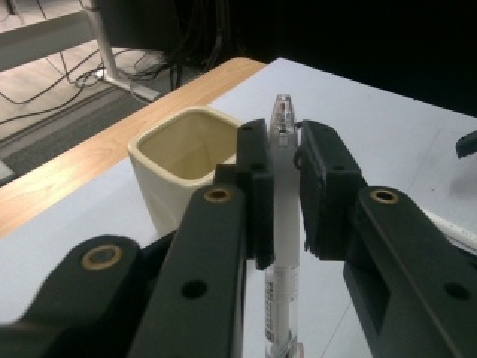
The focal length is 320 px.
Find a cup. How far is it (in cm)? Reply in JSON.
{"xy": [179, 160], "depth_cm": 28.9}
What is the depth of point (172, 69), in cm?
190.0
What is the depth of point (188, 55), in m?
1.83
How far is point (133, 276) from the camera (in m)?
0.06
